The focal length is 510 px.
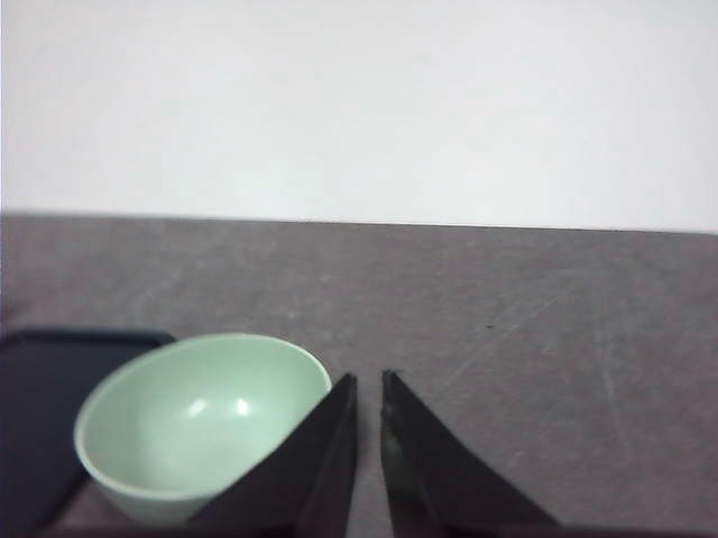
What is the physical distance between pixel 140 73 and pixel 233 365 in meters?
0.50

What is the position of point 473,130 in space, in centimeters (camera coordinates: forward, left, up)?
(66.9, -13.9, 18.1)

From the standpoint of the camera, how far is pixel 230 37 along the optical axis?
25.36 inches

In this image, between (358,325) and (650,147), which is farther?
(650,147)

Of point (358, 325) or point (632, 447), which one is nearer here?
point (632, 447)

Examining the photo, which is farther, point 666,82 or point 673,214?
point 673,214

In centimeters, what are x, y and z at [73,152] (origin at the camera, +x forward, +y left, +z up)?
(72.3, 41.8, 16.3)

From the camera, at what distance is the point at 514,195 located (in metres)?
0.70

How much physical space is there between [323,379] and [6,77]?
0.68 meters

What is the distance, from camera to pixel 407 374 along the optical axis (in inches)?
15.82

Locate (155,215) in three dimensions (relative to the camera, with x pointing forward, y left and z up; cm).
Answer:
(75.3, 31.5, 7.7)

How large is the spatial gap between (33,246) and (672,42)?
2.699 feet

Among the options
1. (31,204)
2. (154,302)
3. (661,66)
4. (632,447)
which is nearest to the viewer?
(632,447)

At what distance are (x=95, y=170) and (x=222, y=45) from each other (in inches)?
10.41

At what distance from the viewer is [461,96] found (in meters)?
0.65

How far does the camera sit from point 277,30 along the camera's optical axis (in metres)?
0.64

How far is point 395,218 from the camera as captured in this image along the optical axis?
0.73m

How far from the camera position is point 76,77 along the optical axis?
0.68m

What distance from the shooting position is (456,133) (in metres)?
0.67

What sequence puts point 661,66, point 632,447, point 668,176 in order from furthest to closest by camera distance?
1. point 668,176
2. point 661,66
3. point 632,447

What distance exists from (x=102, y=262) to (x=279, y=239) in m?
0.21

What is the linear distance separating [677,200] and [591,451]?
0.50 m

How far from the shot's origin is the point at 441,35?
2.052ft
